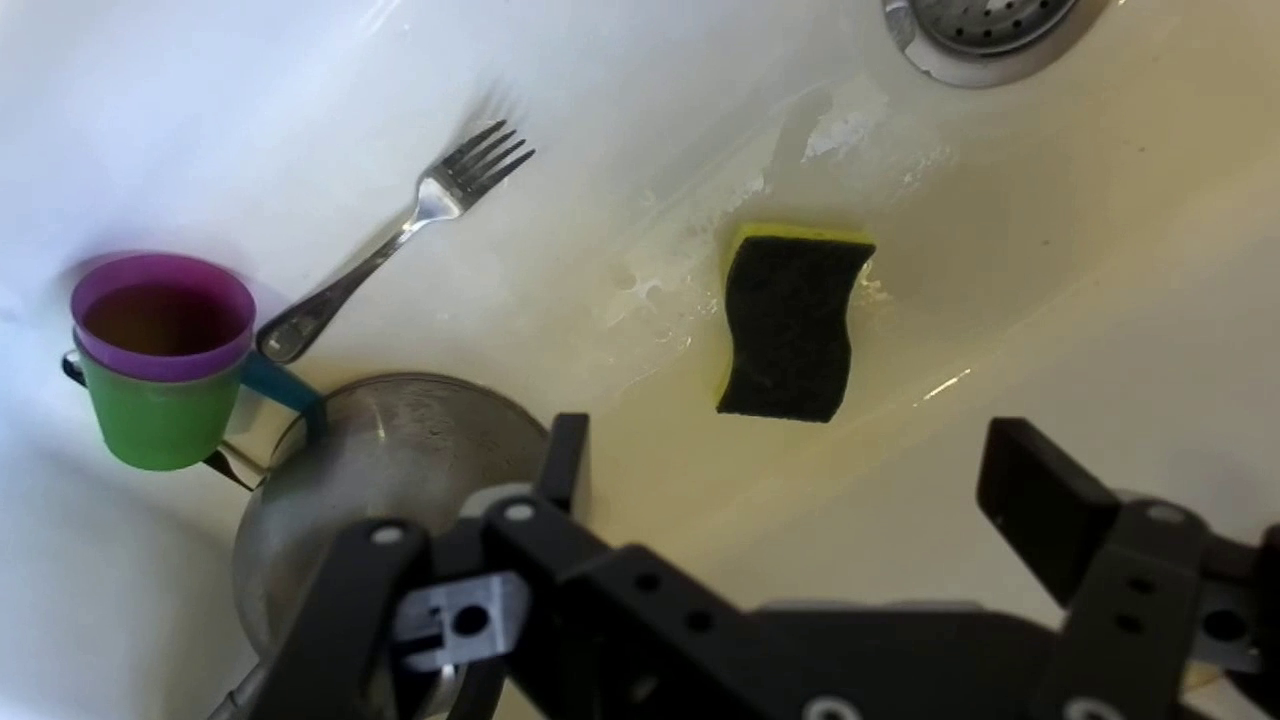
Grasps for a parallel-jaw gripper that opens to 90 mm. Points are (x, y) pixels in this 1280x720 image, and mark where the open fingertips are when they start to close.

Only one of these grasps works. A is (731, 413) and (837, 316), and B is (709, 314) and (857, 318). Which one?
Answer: B

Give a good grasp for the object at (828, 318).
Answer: [[706, 326], [863, 324]]

